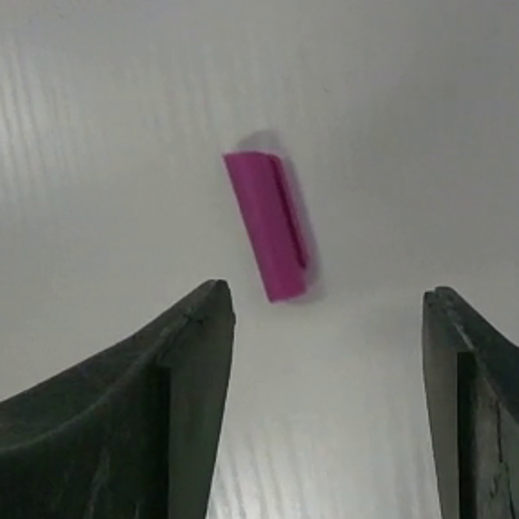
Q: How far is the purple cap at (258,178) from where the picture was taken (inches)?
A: 7.5
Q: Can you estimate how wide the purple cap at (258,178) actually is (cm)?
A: 1.4
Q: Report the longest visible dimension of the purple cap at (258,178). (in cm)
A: 4.1
